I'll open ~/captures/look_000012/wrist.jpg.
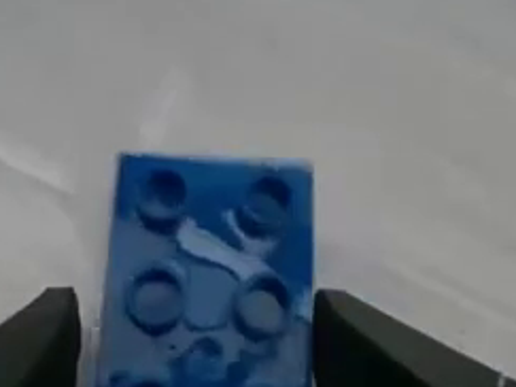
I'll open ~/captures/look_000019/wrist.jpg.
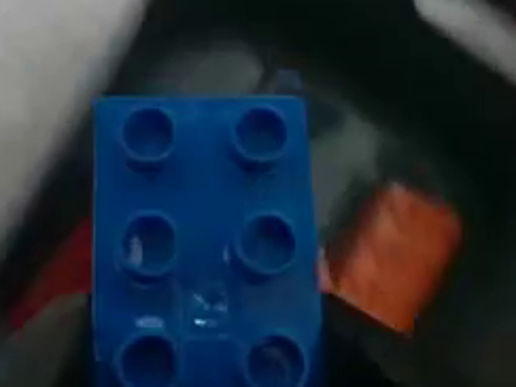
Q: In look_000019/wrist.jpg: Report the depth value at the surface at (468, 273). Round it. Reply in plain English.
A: Looking through the camera, the surface at (468, 273) is about 30 cm away.
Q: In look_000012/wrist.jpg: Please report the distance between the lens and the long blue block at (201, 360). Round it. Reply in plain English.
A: The distance between the camera and the long blue block at (201, 360) comes out to 10 cm.
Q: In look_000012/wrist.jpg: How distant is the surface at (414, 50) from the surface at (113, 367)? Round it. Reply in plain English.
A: The actual distance between the surface at (113, 367) and the surface at (414, 50) is close to 9 cm.
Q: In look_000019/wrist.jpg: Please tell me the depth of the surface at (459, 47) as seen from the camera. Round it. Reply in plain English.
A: The camera sees the surface at (459, 47) at a depth of 21 cm.
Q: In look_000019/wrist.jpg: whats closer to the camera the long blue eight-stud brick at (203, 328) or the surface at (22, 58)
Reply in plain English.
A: Weighing the long blue eight-stud brick at (203, 328) against the surface at (22, 58) for camera distance, the nearer is the long blue eight-stud brick at (203, 328).
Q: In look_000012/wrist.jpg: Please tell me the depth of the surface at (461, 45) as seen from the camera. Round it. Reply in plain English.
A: The surface at (461, 45) has a depth from the camera of 15 cm.
